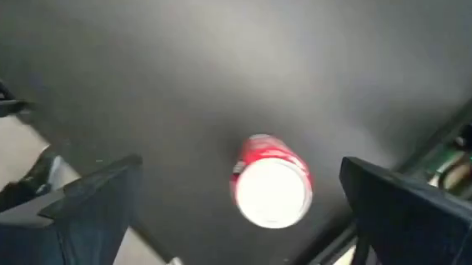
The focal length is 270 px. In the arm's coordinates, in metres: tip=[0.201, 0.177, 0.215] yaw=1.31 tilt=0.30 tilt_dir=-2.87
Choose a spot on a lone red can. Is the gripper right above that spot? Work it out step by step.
Lone red can: at (273, 190)
Spot straight below the gripper: (255, 114)
Error right in the image ≈ 0.017 m
Error up in the image ≈ -0.047 m
Image right, in the arm's axes = (cos(yaw), sin(yaw)) = (cos(1.31), sin(1.31)) = (0.258, 0.966)
Image up, in the arm's axes = (-sin(yaw), cos(yaw)) = (-0.966, 0.258)
Move = error right × image right + error up × image up = 0.017 × (0.258, 0.966) + (-0.047) × (-0.966, 0.258) = (0.050, 0.004) m
New position = tip + move = (0.201, 0.177) + (0.050, 0.004) = (0.251, 0.181) m
Length of the move = √(0.050² + 0.004²) = 0.050 m
Lined up (within 0.02 m)? 0.050 ≥ 0.02, so no
